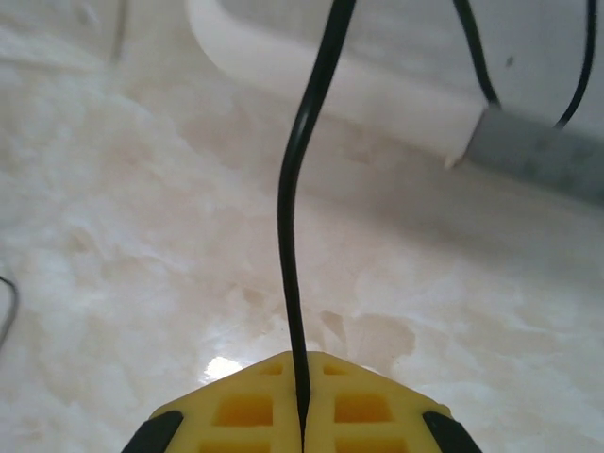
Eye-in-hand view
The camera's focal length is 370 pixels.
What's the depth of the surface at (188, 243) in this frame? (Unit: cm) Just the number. 17.1
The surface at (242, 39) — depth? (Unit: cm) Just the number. 7.4
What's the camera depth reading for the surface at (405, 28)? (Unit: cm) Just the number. 14.2
